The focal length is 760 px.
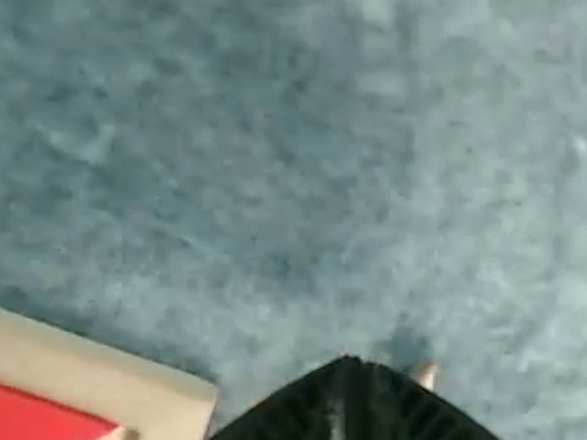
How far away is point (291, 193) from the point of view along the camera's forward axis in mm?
137

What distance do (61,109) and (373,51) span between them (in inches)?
2.15

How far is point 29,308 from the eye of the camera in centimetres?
14.7

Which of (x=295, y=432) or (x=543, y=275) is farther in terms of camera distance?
(x=543, y=275)

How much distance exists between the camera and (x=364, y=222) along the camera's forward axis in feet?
0.448

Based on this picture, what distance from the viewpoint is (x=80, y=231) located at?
14.4 centimetres

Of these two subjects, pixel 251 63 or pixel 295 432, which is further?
pixel 251 63

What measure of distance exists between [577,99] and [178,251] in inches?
2.99

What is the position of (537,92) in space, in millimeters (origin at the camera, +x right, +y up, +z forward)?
(42, 22, 129)

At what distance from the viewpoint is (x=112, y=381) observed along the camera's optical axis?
13.9 centimetres

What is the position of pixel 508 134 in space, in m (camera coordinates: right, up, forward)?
(0.038, 0.015, 0.131)

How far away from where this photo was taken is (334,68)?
5.24 inches

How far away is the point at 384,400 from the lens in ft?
0.364

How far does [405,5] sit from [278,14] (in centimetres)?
2.2

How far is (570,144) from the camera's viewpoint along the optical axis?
130 millimetres

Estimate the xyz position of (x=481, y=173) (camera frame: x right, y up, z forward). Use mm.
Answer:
(33, 8, 133)

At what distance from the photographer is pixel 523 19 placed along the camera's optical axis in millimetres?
128

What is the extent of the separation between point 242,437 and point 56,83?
72 millimetres

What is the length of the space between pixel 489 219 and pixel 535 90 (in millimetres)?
24

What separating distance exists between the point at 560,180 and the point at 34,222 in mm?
94
